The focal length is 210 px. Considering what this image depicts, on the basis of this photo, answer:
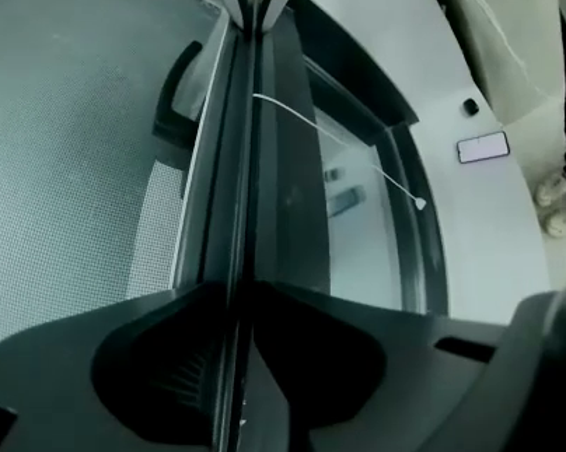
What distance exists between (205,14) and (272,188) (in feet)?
1.233

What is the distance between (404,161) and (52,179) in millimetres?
876

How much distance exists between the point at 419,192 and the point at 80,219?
2.695 feet

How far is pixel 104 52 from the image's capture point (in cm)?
12.7

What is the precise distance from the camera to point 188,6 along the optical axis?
0.217 m

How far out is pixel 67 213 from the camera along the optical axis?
108 millimetres

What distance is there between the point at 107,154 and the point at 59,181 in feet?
0.152

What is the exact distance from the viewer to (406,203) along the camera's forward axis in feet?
2.224

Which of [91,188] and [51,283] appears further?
[91,188]

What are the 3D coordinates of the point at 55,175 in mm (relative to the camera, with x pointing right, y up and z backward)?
(-173, 32, -101)

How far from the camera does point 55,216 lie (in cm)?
10.1

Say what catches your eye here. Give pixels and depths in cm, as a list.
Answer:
- bar [237,154]: 12.7 cm

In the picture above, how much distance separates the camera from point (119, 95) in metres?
0.140

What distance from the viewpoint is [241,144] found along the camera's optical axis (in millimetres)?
129

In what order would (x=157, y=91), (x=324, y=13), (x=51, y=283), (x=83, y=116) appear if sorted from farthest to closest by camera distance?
(x=324, y=13) > (x=157, y=91) > (x=83, y=116) > (x=51, y=283)

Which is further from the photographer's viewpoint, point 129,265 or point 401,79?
point 401,79

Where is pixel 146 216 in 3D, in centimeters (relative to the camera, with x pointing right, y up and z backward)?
(-11.1, 0.5, -15.0)

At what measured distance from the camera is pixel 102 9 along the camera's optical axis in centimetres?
11.8
